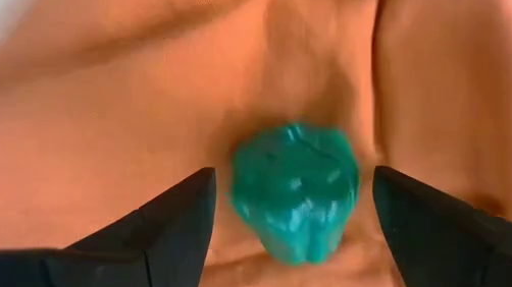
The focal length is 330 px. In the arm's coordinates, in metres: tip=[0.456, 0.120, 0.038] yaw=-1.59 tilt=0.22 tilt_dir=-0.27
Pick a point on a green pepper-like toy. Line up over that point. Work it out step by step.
Green pepper-like toy: at (294, 189)
Going straight down, the gripper lands at: (300, 179)
Offset right in the image ≈ -0.003 m
Offset up in the image ≈ -0.003 m
Image right, in the arm's axes = (cos(yaw), sin(yaw)) = (cos(-1.59), sin(-1.59)) = (-0.019, -1.000)
Image up, in the arm's axes = (-sin(yaw), cos(yaw)) = (1.000, -0.019)
Move = offset right × image right + offset up × image up = -0.003 × (-0.019, -1.000) + (-0.003) × (1.000, -0.019) = (-0.003, 0.003) m
New position = tip + move = (0.456, 0.120) + (-0.003, 0.003) = (0.453, 0.123) m
Distance to move = √((-0.003)² + 0.003²) = 0.004 m
Lined up already (within 0.02 m)? 0.004 < 0.02, so yes
